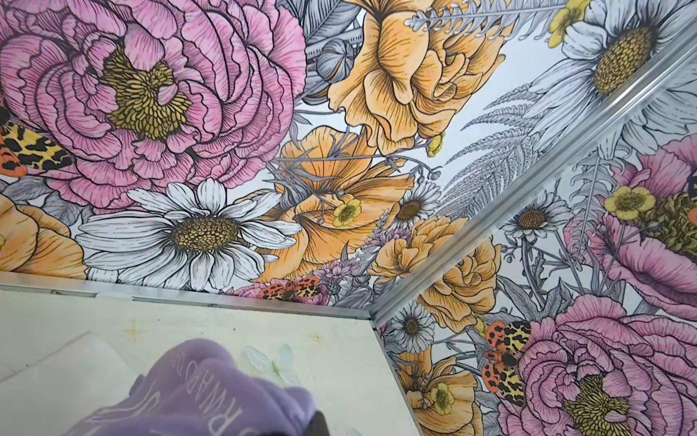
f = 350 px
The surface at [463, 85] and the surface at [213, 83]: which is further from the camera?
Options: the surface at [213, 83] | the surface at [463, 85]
the surface at [463, 85]
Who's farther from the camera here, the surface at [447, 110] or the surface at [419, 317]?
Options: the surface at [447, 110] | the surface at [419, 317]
the surface at [419, 317]
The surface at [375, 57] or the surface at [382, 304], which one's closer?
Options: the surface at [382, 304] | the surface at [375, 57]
the surface at [375, 57]
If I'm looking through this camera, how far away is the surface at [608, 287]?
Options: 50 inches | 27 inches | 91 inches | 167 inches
27 inches
